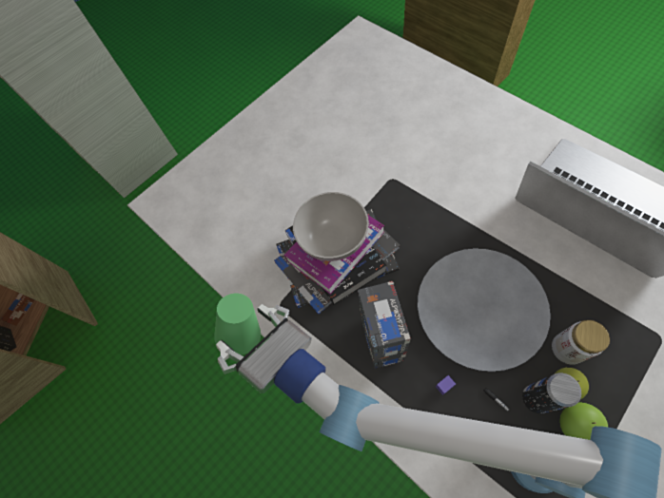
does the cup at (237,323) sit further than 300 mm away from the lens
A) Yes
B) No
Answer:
A) Yes
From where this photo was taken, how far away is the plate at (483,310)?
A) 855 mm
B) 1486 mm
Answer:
A) 855 mm
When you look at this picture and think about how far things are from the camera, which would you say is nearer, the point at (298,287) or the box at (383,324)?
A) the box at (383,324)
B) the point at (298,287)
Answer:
A) the box at (383,324)
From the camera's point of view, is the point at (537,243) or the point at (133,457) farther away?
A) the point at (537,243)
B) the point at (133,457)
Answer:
B) the point at (133,457)
